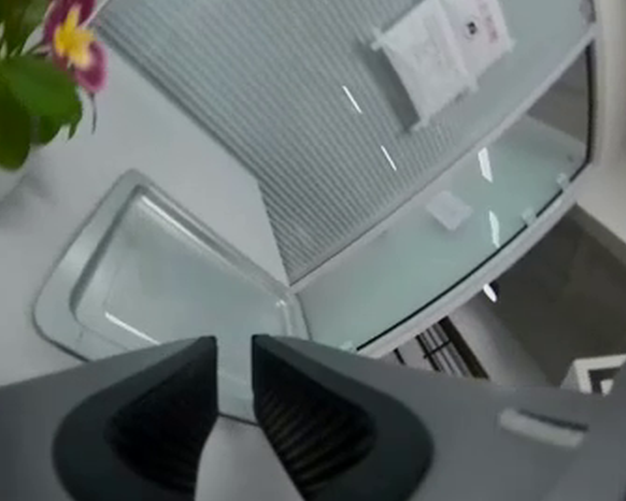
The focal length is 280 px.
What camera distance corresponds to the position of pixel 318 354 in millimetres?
90

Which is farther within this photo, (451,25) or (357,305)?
(357,305)

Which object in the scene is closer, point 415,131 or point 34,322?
point 34,322

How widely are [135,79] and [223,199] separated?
12.62 inches

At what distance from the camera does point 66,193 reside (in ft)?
0.554

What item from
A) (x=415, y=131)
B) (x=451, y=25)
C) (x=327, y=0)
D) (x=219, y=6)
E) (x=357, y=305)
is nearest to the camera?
(x=219, y=6)

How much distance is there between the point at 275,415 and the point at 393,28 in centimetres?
82.8

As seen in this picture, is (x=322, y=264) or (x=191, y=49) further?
(x=322, y=264)

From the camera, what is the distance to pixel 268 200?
847mm

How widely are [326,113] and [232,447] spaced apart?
0.744m

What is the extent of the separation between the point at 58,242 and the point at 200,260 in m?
0.161

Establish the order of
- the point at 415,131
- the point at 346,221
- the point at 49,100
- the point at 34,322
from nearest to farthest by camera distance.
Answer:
1. the point at 49,100
2. the point at 34,322
3. the point at 415,131
4. the point at 346,221

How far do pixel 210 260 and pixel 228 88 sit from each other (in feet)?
1.618

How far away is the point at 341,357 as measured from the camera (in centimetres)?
8.9

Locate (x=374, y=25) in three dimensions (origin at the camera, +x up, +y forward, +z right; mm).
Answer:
(554, 593, 189)

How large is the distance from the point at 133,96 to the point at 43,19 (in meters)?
0.418

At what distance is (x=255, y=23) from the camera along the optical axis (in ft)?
1.654

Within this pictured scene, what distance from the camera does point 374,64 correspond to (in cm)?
66.6

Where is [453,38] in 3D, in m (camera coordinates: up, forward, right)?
(0.570, 0.662, 0.436)

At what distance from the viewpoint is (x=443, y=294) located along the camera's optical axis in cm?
172.0

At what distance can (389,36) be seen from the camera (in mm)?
612

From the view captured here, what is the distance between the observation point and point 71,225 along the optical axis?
0.535 feet

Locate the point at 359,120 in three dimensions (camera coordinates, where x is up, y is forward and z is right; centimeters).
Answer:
(36.3, 76.6, 14.6)
